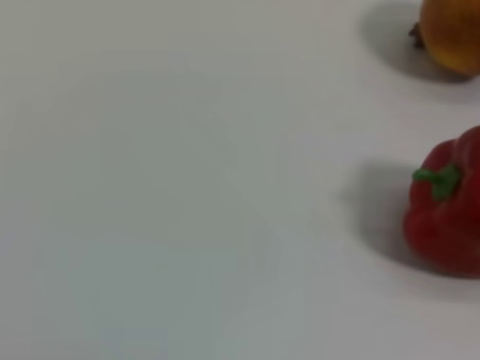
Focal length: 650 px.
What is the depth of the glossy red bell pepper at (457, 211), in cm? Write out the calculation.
Actual size ≈ 7.0 cm
Edges: (457, 139), (457, 274)
Size in the image = 274 − 139 = 135 px
Distance = focal length × actual size / size in the image = 650 × 7.0 / 135 = 33.7 cm
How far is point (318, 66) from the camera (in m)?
0.423
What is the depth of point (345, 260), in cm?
35.6
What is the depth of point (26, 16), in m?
0.428
